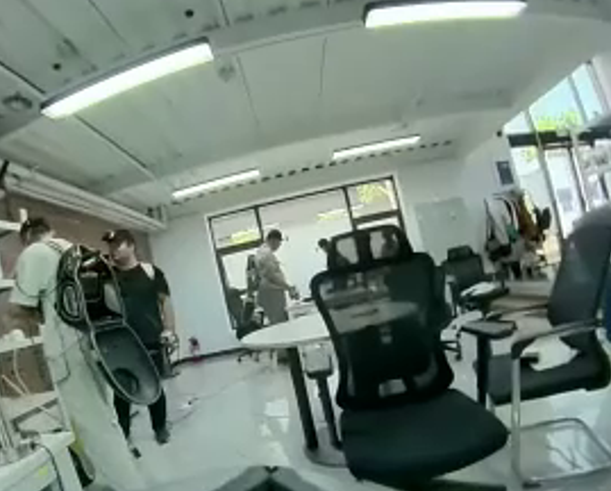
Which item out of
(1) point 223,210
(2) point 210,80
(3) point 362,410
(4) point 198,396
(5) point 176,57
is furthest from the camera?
(1) point 223,210

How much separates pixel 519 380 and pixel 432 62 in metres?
3.20

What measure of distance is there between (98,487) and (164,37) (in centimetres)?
302.1

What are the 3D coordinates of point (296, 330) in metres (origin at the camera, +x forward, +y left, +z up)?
(1.758, 0.044, -0.446)

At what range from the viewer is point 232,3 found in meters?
2.08

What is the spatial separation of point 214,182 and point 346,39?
2429 millimetres

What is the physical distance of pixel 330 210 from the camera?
490.4cm

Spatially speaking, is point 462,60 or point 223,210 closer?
point 462,60

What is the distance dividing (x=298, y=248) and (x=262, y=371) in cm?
176.3

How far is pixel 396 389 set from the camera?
1282 mm

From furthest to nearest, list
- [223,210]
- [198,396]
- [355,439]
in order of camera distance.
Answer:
[223,210]
[198,396]
[355,439]

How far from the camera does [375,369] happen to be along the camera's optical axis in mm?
1306

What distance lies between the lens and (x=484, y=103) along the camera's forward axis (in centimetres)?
407.9

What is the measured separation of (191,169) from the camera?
4142 mm

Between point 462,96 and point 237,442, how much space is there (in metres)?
4.47

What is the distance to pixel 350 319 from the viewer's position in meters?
1.36

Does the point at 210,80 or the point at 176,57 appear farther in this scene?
the point at 210,80

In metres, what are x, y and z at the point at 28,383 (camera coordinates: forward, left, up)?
(2.143, 2.288, -1.068)

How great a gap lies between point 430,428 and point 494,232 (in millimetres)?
5062

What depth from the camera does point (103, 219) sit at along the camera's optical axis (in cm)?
433.0

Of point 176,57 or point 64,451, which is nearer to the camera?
point 64,451

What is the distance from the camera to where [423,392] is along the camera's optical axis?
4.148 feet

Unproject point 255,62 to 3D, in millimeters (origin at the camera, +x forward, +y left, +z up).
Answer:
(2780, 393, 1555)
